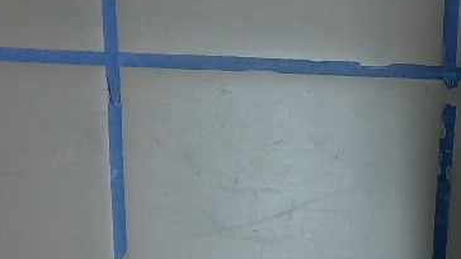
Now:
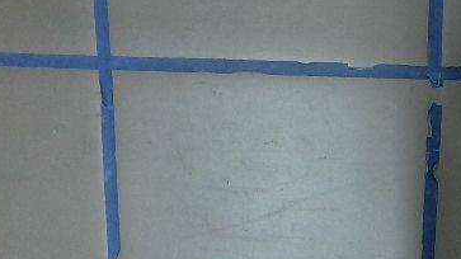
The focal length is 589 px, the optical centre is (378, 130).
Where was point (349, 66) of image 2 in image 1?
[362, 65]
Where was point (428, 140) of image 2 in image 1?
[441, 141]
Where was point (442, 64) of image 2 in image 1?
[457, 64]
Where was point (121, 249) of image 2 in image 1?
[127, 248]
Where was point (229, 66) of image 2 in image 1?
[239, 64]
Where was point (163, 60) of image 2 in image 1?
[171, 57]
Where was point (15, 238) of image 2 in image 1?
[20, 235]
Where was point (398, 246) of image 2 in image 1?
[408, 249]
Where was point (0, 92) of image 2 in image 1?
[5, 87]
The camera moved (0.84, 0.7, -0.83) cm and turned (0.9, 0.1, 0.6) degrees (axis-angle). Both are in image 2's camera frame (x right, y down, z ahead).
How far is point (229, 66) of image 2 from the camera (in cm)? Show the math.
In image 1: (239, 64)
Lens distortion: small
Corrected for the turn = (239, 64) rotated by (-0.9, -0.1, -0.6) degrees = (238, 75)
Parallax in x = 238 - 229 = 9 px, too small to triangulate
Depth ≈ 42.4 cm
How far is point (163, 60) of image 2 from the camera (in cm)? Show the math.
In image 1: (171, 57)
Lens distortion: small
Corrected for the turn = (171, 57) rotated by (-0.9, -0.1, -0.6) degrees = (170, 69)
Parallax in y = 69 - 60 = 9 px, too small to triangulate
Depth ≈ 42.5 cm
